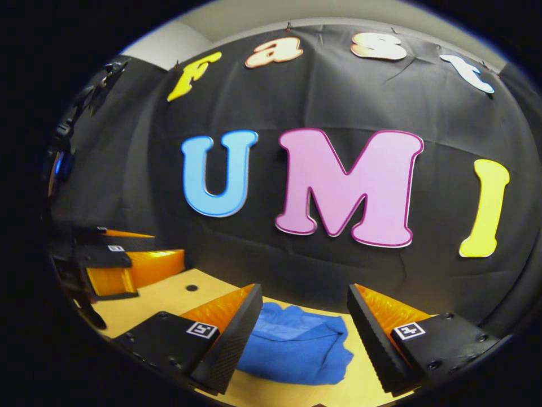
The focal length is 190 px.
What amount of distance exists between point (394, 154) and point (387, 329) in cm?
38.1

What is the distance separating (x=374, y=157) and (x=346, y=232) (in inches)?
7.86

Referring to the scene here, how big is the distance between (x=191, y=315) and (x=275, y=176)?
0.414 m

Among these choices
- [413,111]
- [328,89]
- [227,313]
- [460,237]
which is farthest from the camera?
[328,89]

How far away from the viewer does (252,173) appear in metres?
0.497

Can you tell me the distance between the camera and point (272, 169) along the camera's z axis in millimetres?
465

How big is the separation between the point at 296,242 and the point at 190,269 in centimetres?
59.4

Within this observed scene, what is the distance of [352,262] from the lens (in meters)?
0.382

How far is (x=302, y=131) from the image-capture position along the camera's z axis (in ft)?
1.353

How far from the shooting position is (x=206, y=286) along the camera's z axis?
0.621 meters

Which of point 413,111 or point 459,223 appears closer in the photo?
point 459,223

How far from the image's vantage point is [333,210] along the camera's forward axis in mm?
384

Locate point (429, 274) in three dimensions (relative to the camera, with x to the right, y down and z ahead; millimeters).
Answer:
(381, 204, 285)

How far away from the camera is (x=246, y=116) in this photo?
1.617 feet

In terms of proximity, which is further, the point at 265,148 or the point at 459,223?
the point at 265,148

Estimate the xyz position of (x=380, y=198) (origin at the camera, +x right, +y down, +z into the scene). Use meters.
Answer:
(0.226, -0.014, 0.328)

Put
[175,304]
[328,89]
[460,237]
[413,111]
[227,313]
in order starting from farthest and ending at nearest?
1. [175,304]
2. [328,89]
3. [413,111]
4. [460,237]
5. [227,313]

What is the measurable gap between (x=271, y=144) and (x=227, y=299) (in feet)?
1.432

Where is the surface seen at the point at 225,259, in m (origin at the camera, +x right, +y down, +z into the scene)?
(-0.165, 0.218, 0.594)

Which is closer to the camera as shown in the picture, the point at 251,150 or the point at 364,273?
the point at 364,273

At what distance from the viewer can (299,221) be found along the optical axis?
0.431 metres

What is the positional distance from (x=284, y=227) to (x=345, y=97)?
1.370 feet

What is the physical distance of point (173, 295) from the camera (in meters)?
0.514
